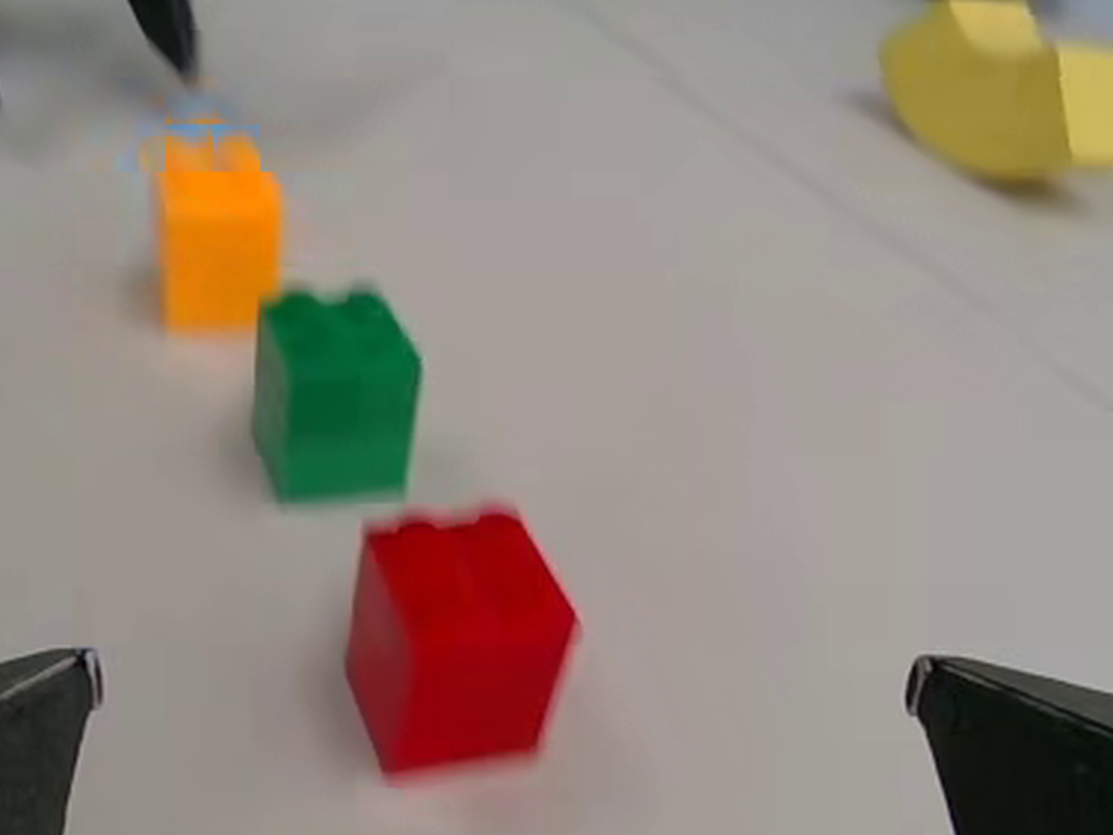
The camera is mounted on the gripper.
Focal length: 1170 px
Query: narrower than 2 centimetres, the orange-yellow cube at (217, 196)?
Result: No.
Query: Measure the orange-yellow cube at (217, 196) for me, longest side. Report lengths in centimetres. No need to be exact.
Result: 5 centimetres.
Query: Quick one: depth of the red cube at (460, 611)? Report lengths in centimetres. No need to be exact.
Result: 20 centimetres.
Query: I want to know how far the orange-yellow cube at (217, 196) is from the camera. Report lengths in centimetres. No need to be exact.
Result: 30 centimetres.
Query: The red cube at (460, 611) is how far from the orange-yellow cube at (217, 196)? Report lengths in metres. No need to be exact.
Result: 0.16 metres.
